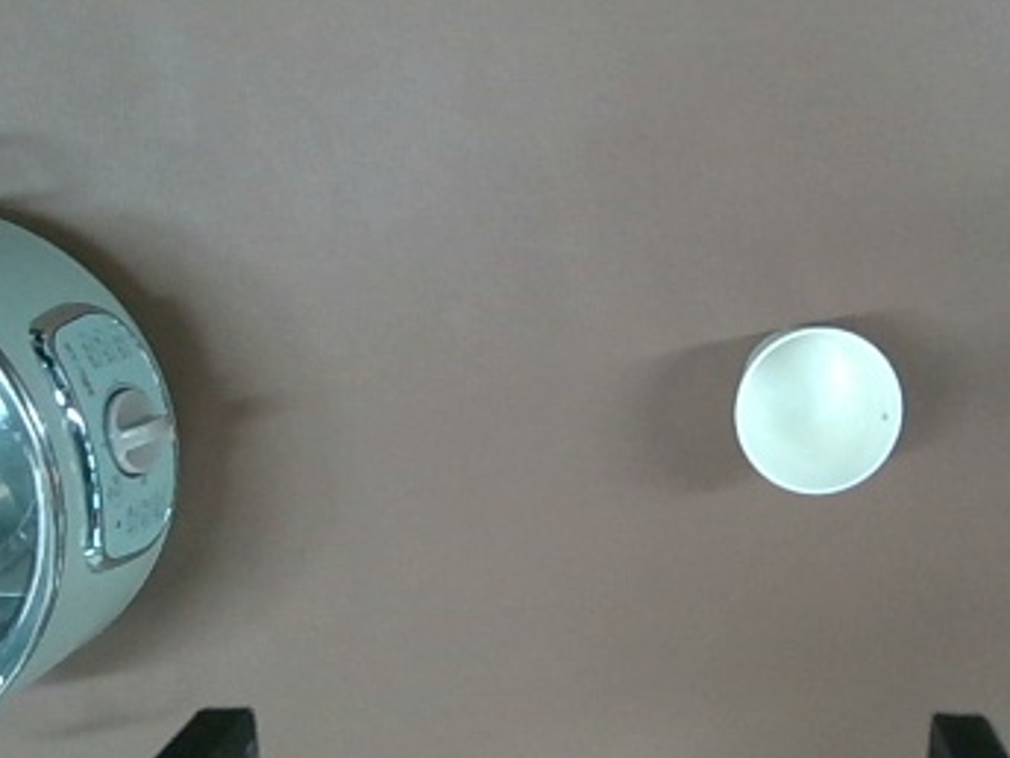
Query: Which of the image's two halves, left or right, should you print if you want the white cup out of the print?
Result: Left.
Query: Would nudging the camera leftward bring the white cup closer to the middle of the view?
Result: No.
